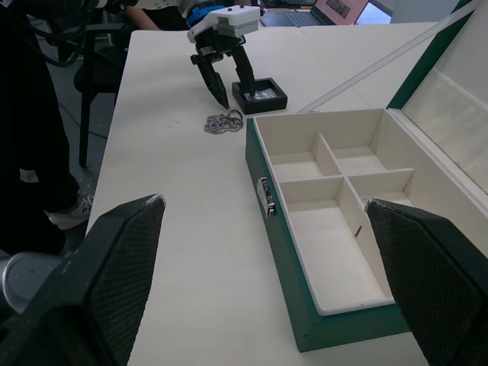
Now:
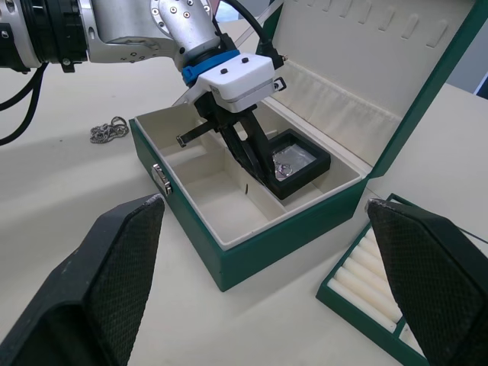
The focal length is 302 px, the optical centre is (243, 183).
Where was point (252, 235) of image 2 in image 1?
[361, 308]
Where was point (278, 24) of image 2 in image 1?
[457, 36]
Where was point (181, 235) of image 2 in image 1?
[270, 262]
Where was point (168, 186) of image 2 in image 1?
[271, 207]
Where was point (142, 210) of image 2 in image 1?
on the gripper
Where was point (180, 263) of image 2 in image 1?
[260, 296]
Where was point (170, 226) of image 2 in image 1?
[260, 248]
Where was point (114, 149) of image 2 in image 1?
[225, 143]
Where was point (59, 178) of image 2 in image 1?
[167, 160]
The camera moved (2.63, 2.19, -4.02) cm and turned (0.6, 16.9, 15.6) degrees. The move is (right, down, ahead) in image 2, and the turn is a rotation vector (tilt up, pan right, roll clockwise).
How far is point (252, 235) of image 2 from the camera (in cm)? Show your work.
Same point in image 1: (361, 308)
Lens distortion: small
Corrected for the turn = (361, 308) rotated by (-0.6, -16.9, -15.6) degrees = (294, 279)
Parallax in y = 279 - 235 = 44 px
Pixels from centre = 279 - 183 = 96 px
Depth = (focal length * move down - pixels from centre * move ahead) / parallax = (302 * 2.19 - 96 * (-4.02)) / 44 = (661.38 - (-385.92)) / 44 = 1047.3 / 44 = 23.8 cm
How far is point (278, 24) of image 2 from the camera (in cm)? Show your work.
Same point in image 1: (457, 36)
Lens distortion: small
Corrected for the turn = (457, 36) rotated by (-0.6, -16.9, -15.6) degrees = (305, 24)
Parallax in x = 305 - 278 = 27 px
Pixels from centre = 305 - 243 = 62 px
Depth = (focal length * move right - pixels from centre * move ahead) / parallax = (302 * 2.63 - 62 * (-4.02)) / 27 = (794.26 - (-249.24)) / 27 = 1043.5 / 27 = 38.6 cm
